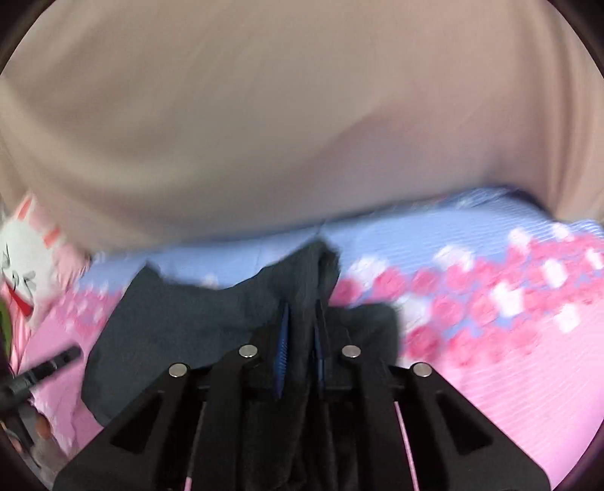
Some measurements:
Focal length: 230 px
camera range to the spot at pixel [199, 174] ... 0.194 m
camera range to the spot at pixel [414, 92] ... 0.131 m
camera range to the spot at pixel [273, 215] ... 0.254 m
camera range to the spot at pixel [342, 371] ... 0.071 m
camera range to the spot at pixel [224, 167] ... 0.187 m
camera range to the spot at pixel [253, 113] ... 0.148 m
